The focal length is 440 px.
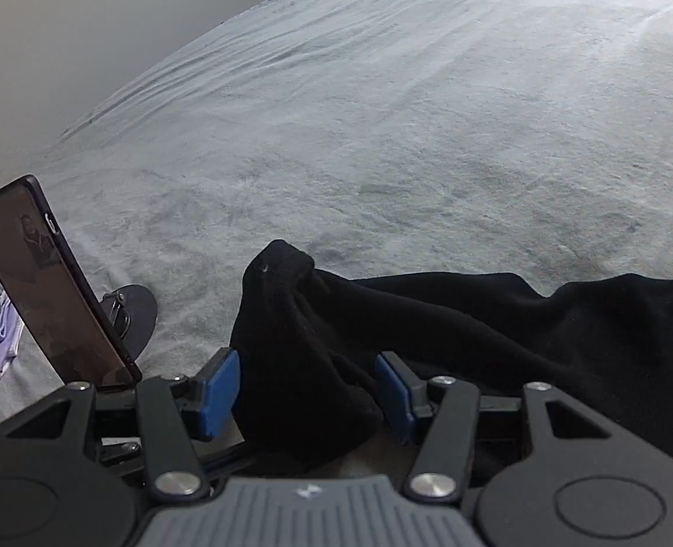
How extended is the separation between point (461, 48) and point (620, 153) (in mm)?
264

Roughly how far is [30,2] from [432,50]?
1.39m

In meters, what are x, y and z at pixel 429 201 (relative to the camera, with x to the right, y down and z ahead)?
(0.067, -0.051, 0.307)

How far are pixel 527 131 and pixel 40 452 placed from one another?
369mm

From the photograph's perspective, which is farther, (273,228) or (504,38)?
(504,38)

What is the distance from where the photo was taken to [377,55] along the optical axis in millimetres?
510

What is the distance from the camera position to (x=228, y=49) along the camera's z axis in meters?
0.75

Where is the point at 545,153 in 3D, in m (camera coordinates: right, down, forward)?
(0.163, -0.090, 0.300)

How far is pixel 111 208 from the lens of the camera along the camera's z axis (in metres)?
0.46

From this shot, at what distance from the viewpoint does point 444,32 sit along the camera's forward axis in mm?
507

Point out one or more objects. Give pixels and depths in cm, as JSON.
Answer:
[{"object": "phone", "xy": [51, 287], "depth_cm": 23.9}, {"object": "grey bed", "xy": [420, 99], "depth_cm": 40.0}]

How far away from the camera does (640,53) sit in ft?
1.16

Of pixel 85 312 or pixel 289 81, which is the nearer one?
pixel 85 312

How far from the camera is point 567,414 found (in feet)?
0.25

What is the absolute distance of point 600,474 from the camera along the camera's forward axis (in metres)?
0.05

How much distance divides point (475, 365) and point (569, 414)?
5.37 inches

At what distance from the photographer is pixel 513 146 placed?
12.41 inches

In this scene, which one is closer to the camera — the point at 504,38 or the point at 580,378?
the point at 580,378
